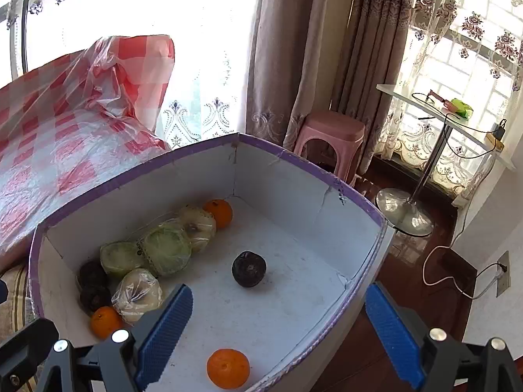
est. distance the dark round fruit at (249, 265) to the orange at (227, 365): 122mm
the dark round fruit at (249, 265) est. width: 40mm
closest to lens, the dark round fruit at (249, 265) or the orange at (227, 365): the orange
